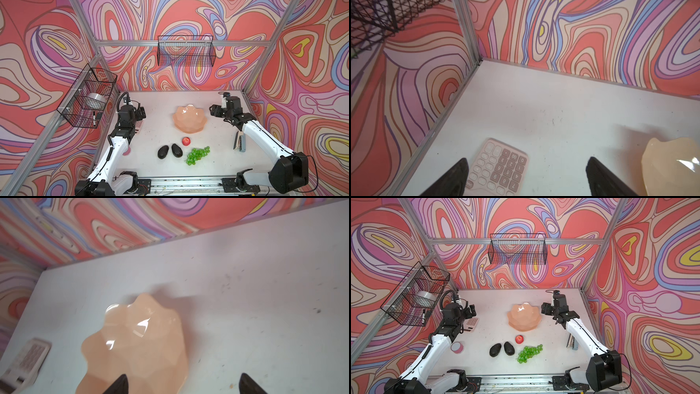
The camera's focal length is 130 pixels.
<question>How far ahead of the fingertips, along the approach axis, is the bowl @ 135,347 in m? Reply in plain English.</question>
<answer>0.192 metres in the pointing direction.</answer>
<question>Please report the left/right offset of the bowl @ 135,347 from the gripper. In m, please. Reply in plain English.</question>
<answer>0.116 metres left to line up with the bowl @ 135,347.</answer>
